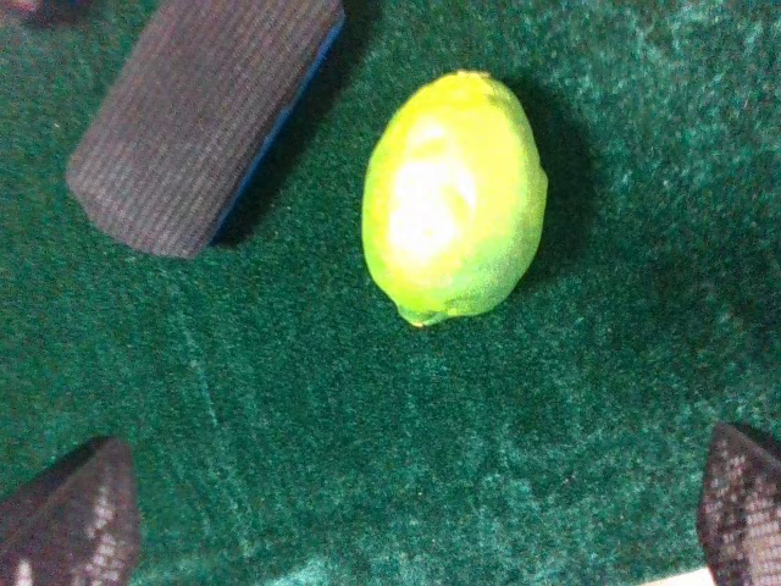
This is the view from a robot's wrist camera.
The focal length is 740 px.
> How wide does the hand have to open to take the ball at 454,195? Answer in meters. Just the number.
0.061
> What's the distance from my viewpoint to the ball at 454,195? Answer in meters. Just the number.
0.232
